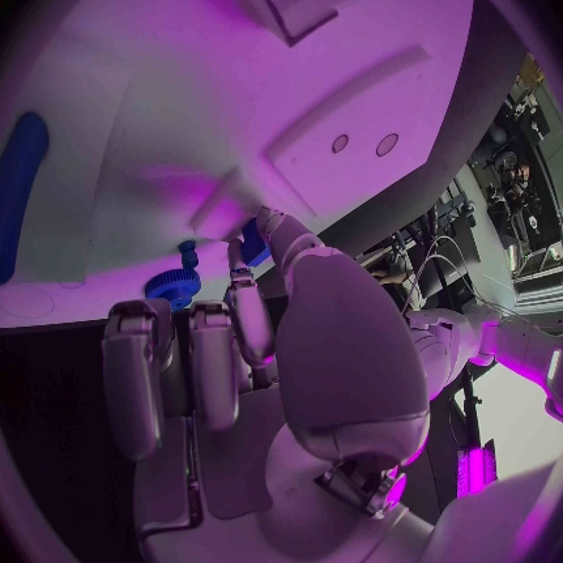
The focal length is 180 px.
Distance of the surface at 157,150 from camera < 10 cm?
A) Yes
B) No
A
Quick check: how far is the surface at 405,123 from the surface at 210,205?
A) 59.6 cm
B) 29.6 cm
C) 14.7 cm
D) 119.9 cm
C
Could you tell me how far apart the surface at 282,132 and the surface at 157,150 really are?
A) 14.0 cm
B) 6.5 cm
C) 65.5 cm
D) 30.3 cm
B
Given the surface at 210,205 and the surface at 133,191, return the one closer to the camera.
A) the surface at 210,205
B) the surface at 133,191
B
